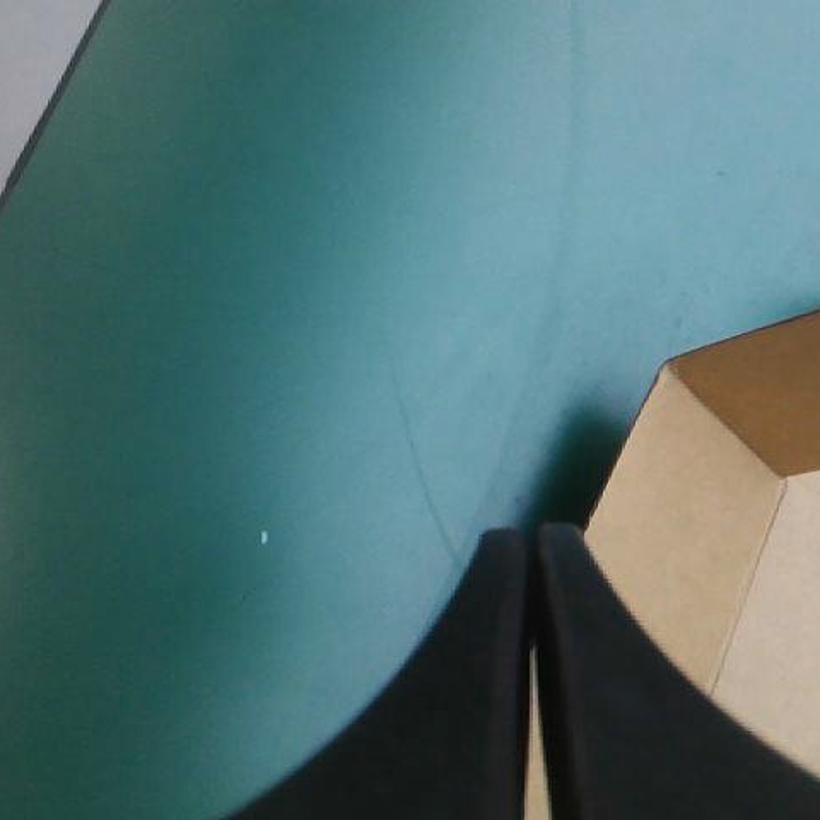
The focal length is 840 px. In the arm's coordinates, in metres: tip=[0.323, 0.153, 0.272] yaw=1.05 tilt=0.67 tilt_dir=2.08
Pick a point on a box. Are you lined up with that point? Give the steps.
Box: at (803, 385)
Where the gripper would land if lowered vertically: (316, 564)
Offset right in the picture ≈ 0.170 m
Offset up in the picture ≈ 0.061 m
Picture right, in the arm's axes = (cos(yaw), sin(yaw)) = (cos(1.05), sin(1.05)) = (0.498, 0.867)
Picture up, in the arm's axes = (-sin(yaw), cos(yaw)) = (-0.867, 0.498)
Move = offset right * picture right + offset up * picture up = 0.170 * (0.498, 0.867) + 0.061 * (-0.867, 0.498) = (0.032, 0.178) m
Goal = tip + move = (0.323, 0.153) + (0.032, 0.178) = (0.355, 0.331) m
Length of the move = sqrt(0.032^2 + 0.178^2) = 0.181 m
Lined up (within 0.02 m)? 0.181 >= 0.02, so no
